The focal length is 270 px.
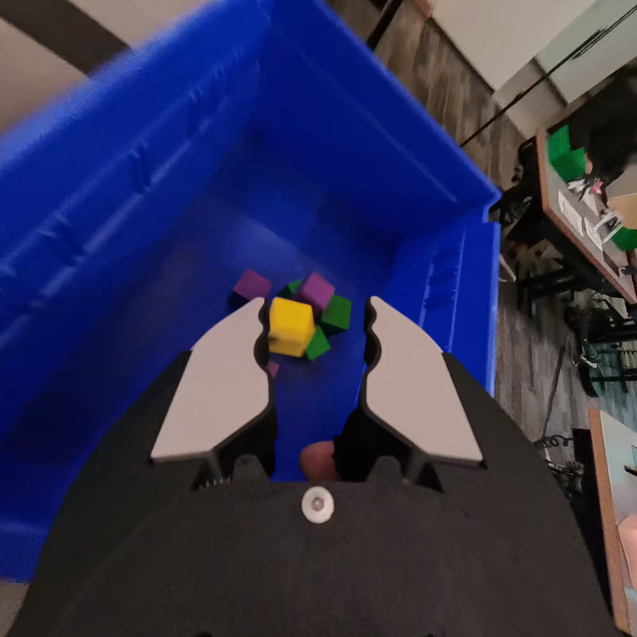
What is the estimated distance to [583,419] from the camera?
261.3cm

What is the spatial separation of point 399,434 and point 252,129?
0.26 m

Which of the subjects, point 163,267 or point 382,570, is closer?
point 382,570

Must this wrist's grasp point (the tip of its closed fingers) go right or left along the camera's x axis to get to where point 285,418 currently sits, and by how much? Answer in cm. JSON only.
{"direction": "left", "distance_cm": 2.3}

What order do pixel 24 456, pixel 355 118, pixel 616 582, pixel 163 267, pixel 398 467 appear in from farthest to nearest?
pixel 616 582 > pixel 355 118 > pixel 163 267 > pixel 24 456 > pixel 398 467

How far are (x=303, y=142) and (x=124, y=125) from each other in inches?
6.26

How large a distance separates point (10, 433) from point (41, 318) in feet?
0.21

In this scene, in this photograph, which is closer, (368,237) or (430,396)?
(430,396)

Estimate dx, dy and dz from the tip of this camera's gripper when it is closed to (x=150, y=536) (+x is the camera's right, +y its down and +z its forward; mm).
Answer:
(-28, 45, -99)

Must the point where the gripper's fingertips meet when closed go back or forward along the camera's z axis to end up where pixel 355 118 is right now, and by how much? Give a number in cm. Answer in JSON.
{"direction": "forward", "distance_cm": 5.6}

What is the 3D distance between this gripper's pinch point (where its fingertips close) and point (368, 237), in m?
0.17

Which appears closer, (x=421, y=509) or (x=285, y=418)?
(x=421, y=509)

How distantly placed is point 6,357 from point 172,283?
87mm

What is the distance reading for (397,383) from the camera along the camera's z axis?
8.0 centimetres

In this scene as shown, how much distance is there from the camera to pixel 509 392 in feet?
6.88

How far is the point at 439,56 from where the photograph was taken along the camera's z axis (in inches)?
117.26

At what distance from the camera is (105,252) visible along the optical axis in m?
0.12

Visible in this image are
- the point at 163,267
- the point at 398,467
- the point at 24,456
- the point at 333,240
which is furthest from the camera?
the point at 333,240

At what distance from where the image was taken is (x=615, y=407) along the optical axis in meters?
3.07

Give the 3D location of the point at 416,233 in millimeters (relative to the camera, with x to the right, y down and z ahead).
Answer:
(100, -87, 273)

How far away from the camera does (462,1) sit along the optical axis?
2.82 meters

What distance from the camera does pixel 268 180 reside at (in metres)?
0.23

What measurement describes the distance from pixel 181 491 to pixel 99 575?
0.050 feet

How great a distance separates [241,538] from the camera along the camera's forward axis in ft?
0.15

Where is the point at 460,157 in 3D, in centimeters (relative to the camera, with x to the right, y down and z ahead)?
(10.7, -12.1, 20.1)

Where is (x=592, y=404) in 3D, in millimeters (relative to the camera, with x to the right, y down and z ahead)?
(2856, 902, 2791)

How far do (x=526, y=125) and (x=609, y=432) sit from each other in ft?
15.16
